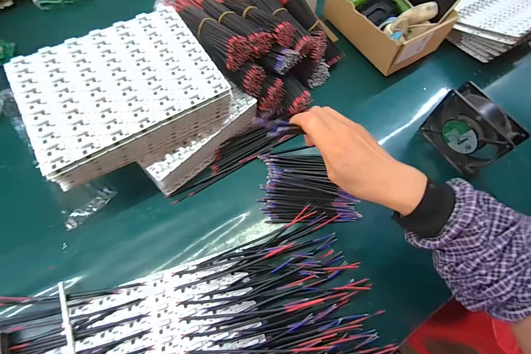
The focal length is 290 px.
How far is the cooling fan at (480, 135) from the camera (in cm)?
48.9
